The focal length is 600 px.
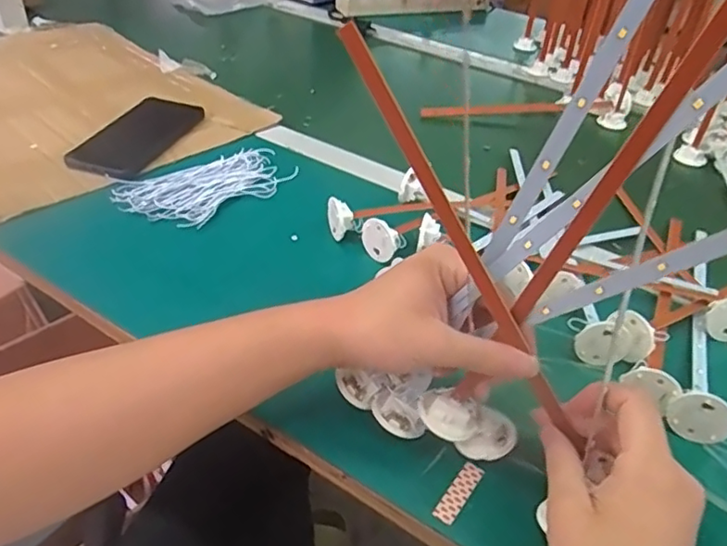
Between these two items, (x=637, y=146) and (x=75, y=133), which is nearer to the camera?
(x=637, y=146)

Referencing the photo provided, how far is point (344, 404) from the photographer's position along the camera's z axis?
0.395 metres

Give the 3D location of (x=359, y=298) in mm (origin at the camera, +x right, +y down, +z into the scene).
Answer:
(-2, 15, 348)

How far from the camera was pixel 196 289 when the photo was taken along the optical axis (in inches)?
21.14

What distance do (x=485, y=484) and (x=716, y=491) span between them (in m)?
0.146

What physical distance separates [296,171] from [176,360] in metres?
0.358

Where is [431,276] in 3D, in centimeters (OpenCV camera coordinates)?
(3.8, 0.2, 33.9)

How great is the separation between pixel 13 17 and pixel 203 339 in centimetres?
95.1

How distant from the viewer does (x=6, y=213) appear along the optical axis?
560 mm

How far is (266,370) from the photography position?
1.106ft

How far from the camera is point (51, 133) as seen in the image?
671 mm

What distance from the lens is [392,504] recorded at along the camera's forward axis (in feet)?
1.173

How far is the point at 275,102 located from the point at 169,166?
2.054ft

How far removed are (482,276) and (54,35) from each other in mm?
888

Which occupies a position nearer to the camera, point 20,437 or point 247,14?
point 20,437

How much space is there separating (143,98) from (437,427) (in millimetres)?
582

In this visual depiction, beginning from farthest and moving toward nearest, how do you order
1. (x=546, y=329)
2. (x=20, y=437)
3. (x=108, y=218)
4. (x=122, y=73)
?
1. (x=122, y=73)
2. (x=108, y=218)
3. (x=546, y=329)
4. (x=20, y=437)

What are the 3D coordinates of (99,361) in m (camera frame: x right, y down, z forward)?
(-0.145, 0.049, 0.329)

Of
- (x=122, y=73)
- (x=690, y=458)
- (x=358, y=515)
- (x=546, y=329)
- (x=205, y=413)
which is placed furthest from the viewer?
(x=358, y=515)

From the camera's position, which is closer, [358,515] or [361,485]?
[361,485]

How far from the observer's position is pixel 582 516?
0.290 meters

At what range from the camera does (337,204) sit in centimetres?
54.0

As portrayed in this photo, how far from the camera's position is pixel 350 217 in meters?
0.541
